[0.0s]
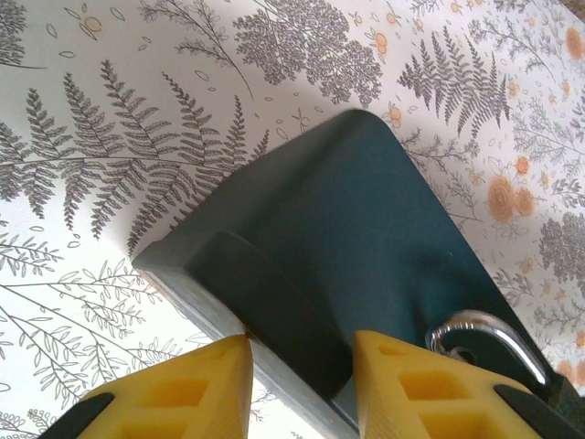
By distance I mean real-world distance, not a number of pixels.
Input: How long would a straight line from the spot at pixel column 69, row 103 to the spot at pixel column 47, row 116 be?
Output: 1.2 centimeters
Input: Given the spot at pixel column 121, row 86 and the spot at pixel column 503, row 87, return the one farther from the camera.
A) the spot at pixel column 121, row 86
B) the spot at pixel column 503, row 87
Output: B)
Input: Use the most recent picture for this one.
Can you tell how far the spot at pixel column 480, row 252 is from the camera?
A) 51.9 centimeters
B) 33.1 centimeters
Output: B)
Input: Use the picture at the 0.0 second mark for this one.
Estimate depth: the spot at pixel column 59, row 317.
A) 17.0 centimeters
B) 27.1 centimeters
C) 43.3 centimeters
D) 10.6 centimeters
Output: A)
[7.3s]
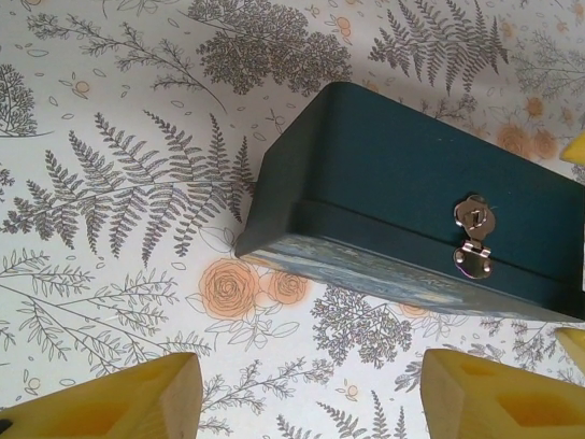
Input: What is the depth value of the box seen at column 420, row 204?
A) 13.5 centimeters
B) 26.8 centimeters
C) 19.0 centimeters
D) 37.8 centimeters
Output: C)
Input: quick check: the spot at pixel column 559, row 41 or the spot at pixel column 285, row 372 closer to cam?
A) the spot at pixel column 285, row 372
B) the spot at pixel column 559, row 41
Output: A)
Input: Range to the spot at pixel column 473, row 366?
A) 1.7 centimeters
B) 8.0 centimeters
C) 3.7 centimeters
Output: B)
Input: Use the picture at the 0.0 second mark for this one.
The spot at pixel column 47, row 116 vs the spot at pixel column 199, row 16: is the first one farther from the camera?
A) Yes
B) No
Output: B)
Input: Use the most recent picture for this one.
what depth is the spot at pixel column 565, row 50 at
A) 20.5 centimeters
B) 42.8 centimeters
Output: B)
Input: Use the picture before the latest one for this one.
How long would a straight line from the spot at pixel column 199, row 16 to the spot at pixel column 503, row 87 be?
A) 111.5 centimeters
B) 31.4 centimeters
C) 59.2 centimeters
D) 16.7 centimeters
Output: B)
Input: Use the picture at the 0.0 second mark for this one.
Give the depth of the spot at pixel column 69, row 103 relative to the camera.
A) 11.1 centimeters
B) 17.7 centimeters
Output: B)
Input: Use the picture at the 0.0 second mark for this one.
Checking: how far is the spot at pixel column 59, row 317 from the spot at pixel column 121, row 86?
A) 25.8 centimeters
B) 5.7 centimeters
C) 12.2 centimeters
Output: C)
